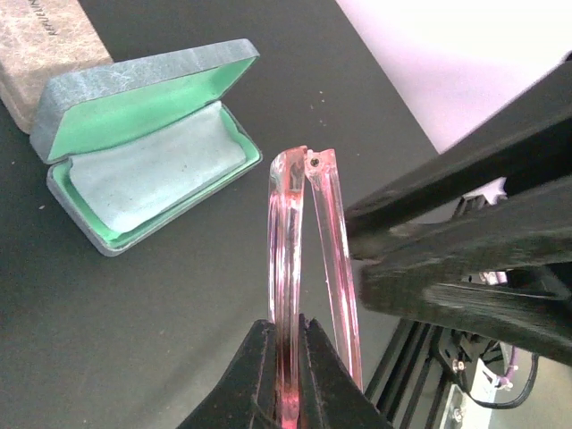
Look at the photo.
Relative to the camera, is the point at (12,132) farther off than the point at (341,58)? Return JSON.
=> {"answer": false}
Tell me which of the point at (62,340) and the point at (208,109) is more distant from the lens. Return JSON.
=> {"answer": "point at (208,109)"}
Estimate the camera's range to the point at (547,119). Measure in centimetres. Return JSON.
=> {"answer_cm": 8.3}
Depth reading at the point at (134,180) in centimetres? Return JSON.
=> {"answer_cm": 25.0}
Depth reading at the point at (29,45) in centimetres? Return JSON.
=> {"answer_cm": 20.8}
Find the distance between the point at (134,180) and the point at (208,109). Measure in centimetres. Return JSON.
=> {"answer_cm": 9.5}
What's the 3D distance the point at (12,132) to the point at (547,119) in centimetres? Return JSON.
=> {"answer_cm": 27.1}
